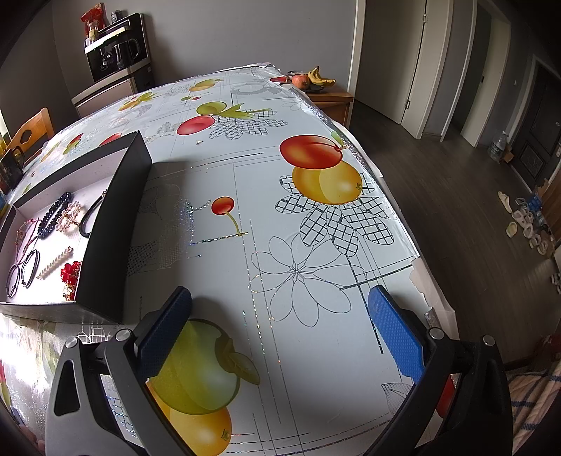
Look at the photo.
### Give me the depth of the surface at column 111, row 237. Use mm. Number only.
113

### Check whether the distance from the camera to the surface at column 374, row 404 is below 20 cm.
Yes

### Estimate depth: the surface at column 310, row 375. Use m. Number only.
0.090

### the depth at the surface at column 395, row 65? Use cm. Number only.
131.8

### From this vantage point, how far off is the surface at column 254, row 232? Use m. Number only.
0.140

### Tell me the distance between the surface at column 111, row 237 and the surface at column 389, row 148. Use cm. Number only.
182.7

